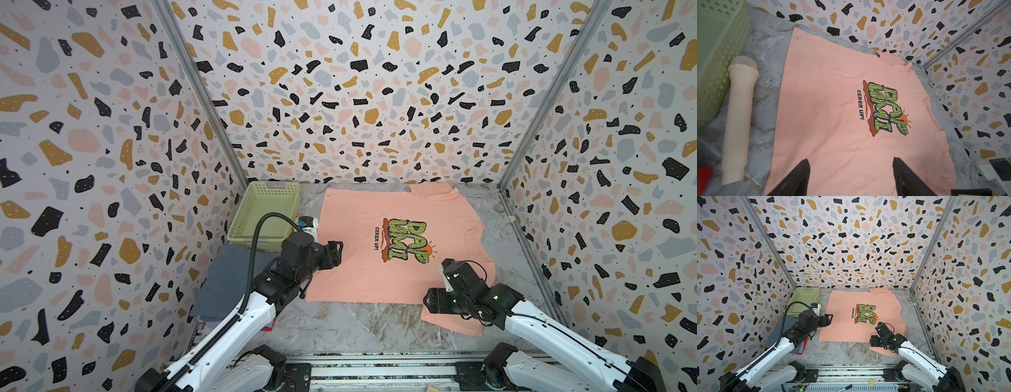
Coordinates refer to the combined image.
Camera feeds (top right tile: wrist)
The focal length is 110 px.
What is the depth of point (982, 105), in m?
0.54
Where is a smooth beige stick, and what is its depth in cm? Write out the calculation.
Position in the image: (739, 119)
Endpoints: (735, 181), (744, 56)
Span in pixels = sqrt((744 - 735)^2 + (181 - 56)^2) = 125 px
Actual span: about 22.5 cm
Distance = focal length * actual span / span in pixels = 110 * 22.5 / 125 = 19.8 cm
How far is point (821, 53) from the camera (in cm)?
39.9
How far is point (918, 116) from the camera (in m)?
0.49
